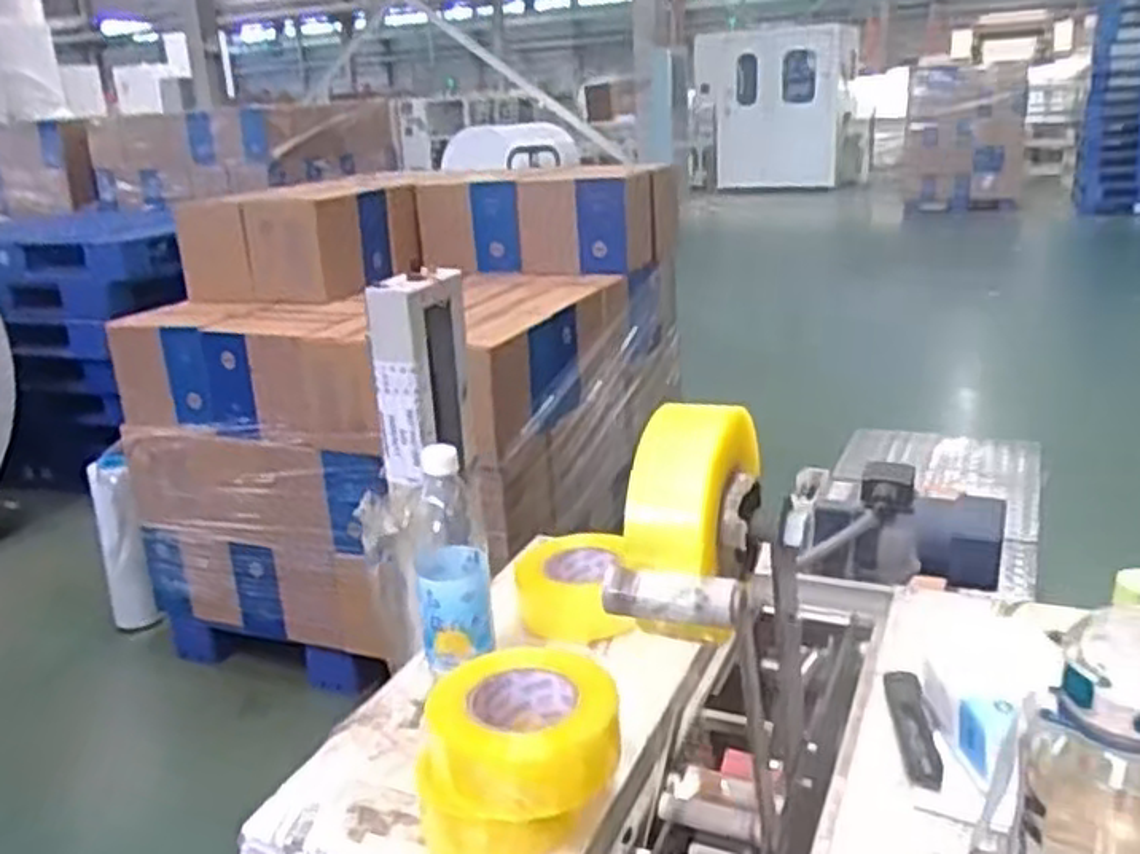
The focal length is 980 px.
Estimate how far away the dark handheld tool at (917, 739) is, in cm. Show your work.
Opposite edges: (897, 671), (930, 790)
True size across the view: about 10.0 cm
Size in pixels = sqrt((930 - 897)^2 + (790 - 671)^2) = 123 px
Distance = focal length * true size / size in pixels = 980 * 10.0 / 123 = 79.7 cm
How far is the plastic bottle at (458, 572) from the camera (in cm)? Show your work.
Opposite edges: (436, 443), (461, 663)
True size across the view: about 19.4 cm
Size in pixels = sqrt((461 - 436)^2 + (663 - 443)^2) = 221 px
Distance = focal length * true size / size in pixels = 980 * 19.4 / 221 = 86.0 cm
